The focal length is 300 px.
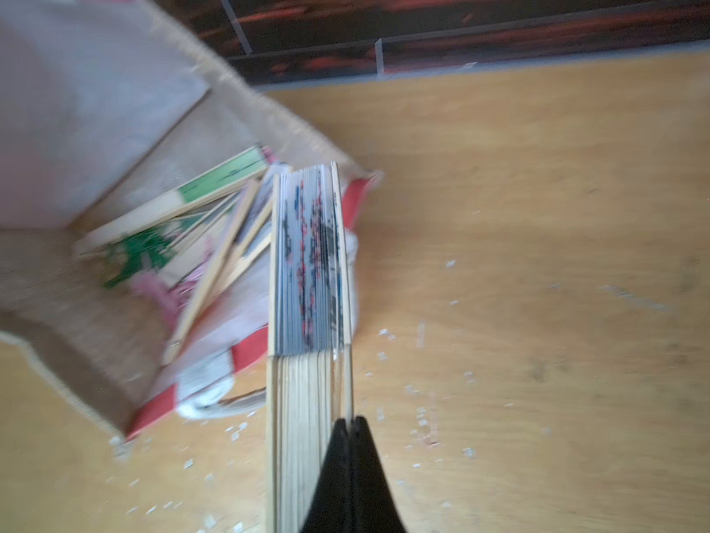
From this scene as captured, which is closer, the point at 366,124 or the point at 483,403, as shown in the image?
the point at 483,403

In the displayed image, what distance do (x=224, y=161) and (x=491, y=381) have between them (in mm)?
380

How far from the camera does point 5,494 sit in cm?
33.4

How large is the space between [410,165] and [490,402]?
0.292m

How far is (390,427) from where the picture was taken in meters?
0.309

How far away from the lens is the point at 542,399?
0.993ft

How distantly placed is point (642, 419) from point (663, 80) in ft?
1.370

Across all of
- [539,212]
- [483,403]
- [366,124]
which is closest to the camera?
[483,403]

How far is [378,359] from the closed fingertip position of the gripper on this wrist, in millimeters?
246

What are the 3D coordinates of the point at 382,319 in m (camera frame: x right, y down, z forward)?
(0.032, 0.057, 0.350)

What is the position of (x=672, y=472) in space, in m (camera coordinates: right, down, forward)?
(0.272, 0.165, 0.271)

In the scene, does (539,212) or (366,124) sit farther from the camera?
(366,124)

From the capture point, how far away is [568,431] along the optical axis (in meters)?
0.291

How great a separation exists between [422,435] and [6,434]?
0.518 m

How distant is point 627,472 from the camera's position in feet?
0.902

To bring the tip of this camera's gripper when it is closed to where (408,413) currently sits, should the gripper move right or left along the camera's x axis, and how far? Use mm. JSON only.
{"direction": "right", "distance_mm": 59}

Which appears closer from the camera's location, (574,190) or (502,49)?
(574,190)

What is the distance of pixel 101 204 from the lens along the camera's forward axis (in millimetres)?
349

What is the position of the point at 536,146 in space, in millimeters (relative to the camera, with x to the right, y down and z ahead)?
(240, -149, 410)

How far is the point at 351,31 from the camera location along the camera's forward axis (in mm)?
468

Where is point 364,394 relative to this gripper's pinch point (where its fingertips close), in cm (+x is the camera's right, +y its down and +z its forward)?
(1.4, 7.8, 22.9)

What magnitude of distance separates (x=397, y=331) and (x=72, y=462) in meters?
0.412

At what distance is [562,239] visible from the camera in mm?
357

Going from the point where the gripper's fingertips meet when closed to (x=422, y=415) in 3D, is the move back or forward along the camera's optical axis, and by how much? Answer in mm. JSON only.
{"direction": "forward", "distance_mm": 215}

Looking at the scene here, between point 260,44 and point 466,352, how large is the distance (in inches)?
21.72

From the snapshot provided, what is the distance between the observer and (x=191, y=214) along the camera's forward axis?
36.7 cm

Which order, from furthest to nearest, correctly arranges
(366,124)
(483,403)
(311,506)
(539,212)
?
1. (366,124)
2. (539,212)
3. (483,403)
4. (311,506)
